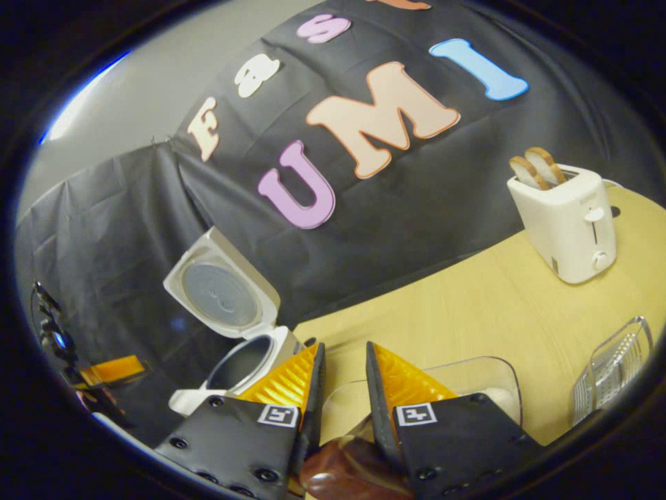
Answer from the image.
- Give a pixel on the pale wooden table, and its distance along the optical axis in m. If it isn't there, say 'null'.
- (458, 313), 0.36 meters
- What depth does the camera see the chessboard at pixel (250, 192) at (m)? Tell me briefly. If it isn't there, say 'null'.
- null
